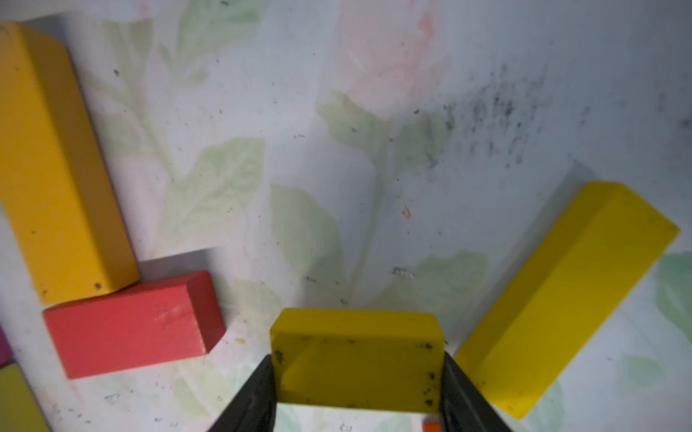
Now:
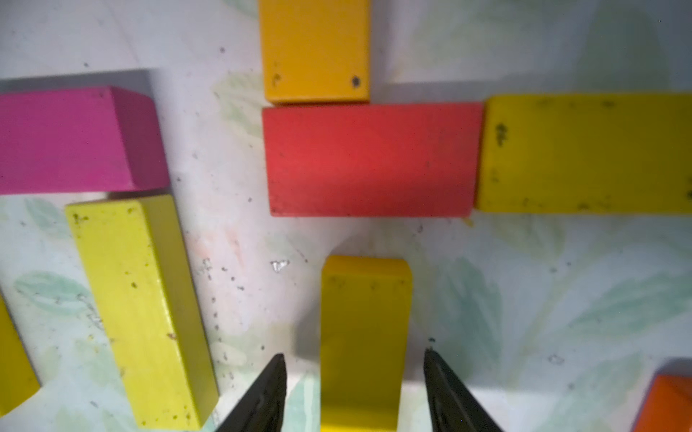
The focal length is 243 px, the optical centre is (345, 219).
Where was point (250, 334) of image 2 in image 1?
out of view
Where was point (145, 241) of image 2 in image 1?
out of view
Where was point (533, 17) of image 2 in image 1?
[231, 203]
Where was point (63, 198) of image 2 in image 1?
out of view
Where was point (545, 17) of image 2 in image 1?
[238, 203]
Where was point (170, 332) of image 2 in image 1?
out of view
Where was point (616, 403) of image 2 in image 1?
out of view
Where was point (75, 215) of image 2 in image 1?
out of view
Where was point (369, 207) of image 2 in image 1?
[135, 361]
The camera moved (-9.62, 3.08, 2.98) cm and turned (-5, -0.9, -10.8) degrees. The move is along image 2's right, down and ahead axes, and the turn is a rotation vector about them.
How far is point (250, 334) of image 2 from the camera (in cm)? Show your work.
Match in image 1: out of view, so can't triangulate
Depth by eye ≈ 10.2 cm
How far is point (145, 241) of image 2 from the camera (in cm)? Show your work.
Match in image 1: out of view, so can't triangulate
Depth by eye ≈ 8.0 cm
